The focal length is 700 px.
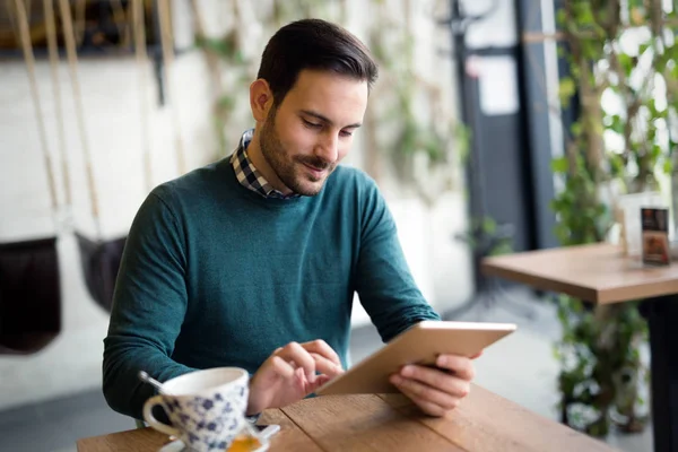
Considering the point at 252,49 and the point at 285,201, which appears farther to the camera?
the point at 252,49

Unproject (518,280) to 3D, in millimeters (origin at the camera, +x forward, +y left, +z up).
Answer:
(2057, -527, -161)

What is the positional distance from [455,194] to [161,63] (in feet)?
6.68

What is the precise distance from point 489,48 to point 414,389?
3988mm

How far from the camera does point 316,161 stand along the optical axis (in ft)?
4.34

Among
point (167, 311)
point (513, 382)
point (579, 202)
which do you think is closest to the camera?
point (167, 311)

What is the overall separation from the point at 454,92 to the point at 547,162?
0.85 m

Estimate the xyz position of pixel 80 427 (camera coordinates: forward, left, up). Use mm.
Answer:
(3156, 1166, -911)

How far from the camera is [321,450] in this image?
36.5 inches

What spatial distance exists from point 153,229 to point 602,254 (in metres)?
1.46

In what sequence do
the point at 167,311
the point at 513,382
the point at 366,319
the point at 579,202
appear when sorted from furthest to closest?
the point at 366,319 → the point at 513,382 → the point at 579,202 → the point at 167,311

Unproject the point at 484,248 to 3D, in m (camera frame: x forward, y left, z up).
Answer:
(4.63, -0.96, -0.15)

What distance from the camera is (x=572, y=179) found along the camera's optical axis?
8.88 ft

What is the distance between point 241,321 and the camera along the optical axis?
1.35 meters

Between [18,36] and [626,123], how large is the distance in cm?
280

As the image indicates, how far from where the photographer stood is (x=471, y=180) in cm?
471

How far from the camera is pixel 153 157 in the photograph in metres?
3.72

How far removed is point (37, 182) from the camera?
11.3ft

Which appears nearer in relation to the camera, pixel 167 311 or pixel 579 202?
pixel 167 311

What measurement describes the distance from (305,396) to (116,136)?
108 inches

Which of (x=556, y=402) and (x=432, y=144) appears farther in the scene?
(x=432, y=144)

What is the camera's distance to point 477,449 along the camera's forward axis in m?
0.91

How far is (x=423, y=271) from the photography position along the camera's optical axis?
418 cm
